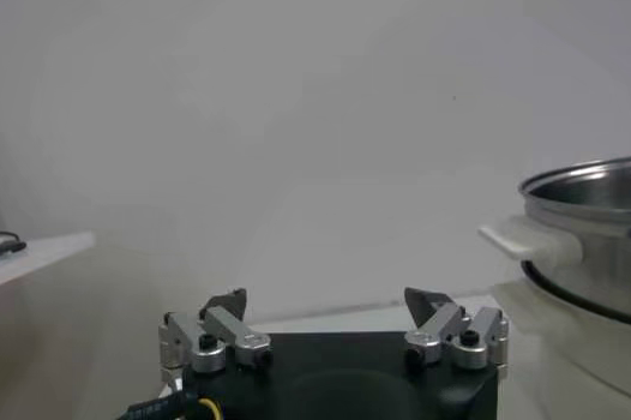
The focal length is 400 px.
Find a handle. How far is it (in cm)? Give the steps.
Position in the image: (530, 241)
Opposite edges: (486, 225), (581, 260)
Apparent size = √((581 - 486)² + (260 - 225)²) = 101 px
Actual size ≈ 7.9 cm
Distance = focal length × actual size / apparent size = 400 × 7.9 / 101 = 31.3 cm
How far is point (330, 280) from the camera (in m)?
0.671
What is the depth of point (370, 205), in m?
0.646
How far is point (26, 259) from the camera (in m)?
0.462
